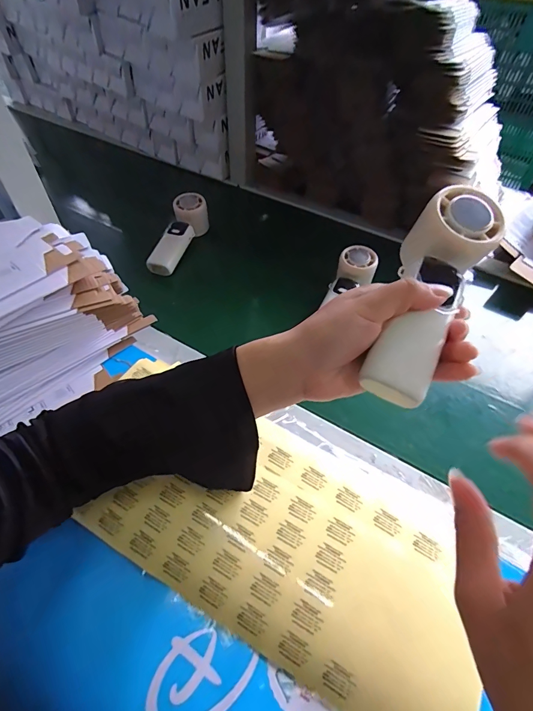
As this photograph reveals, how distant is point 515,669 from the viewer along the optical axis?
148mm

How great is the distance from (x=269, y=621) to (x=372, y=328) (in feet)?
0.789

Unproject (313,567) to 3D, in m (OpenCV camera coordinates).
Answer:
(0.039, 0.176, 0.295)

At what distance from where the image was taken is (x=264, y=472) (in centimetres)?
34.5

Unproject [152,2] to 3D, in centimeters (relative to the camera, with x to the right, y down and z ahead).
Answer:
(-17.9, -55.6, 56.1)

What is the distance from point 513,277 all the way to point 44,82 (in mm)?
1241

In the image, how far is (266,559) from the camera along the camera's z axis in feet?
0.981

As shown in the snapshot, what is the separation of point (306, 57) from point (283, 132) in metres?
0.124

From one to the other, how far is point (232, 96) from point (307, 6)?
0.603ft

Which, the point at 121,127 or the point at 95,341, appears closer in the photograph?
the point at 95,341

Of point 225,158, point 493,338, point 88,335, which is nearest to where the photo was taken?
point 88,335

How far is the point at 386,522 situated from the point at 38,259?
419 mm

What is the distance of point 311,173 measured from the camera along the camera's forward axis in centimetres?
71.8

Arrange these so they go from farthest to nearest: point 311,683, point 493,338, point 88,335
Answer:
point 493,338
point 88,335
point 311,683

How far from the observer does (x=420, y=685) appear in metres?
0.252

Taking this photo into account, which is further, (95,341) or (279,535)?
(95,341)

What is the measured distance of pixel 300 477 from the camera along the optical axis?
0.342 m

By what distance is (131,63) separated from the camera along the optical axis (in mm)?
682

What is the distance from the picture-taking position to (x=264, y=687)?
0.872 ft

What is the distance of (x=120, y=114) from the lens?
2.687 ft

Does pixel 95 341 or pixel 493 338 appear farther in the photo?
pixel 493 338

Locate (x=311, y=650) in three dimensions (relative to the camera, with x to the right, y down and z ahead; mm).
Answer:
(34, 223, 269)

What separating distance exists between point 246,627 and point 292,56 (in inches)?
31.08
